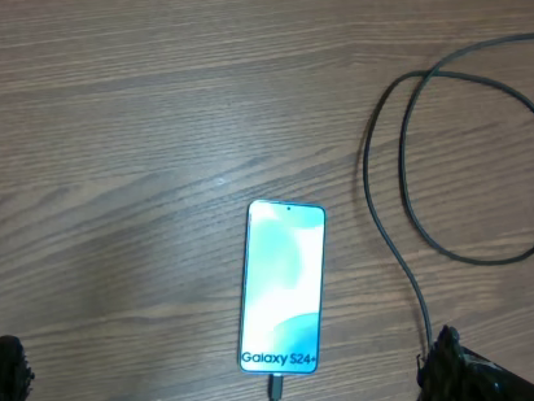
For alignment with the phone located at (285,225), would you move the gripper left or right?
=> right
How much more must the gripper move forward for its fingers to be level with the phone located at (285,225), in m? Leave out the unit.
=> 0.282
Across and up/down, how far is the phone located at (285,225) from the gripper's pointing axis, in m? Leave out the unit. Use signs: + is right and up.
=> [0.050, -0.114]
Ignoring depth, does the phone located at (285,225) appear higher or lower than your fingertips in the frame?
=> higher
